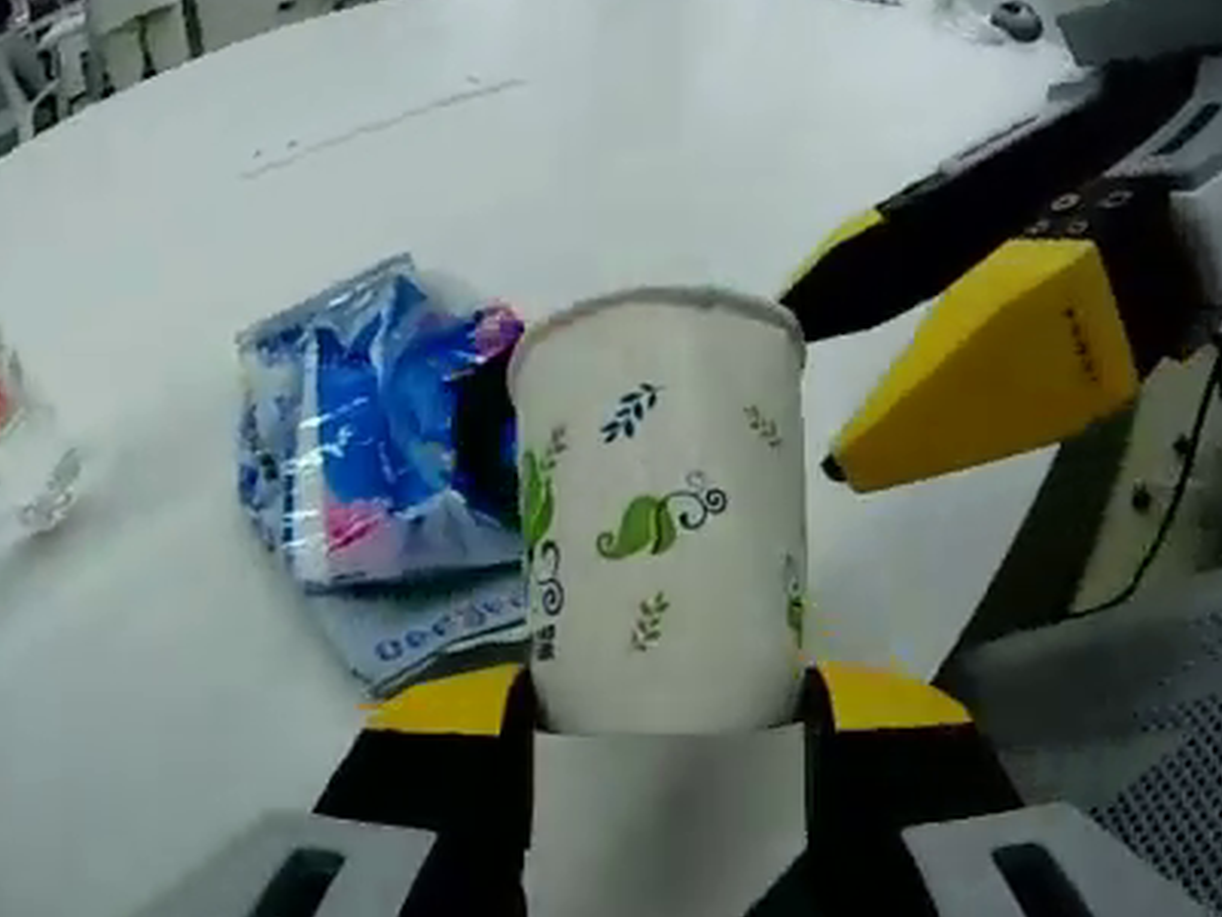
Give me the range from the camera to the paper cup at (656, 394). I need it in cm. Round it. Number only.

11

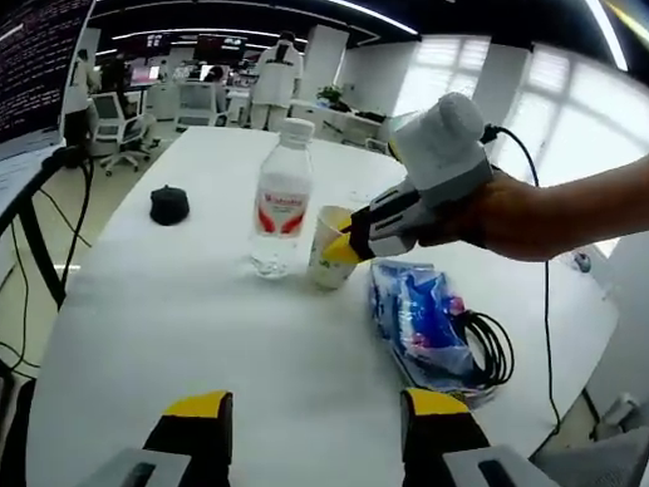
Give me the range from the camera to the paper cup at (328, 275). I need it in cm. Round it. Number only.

31

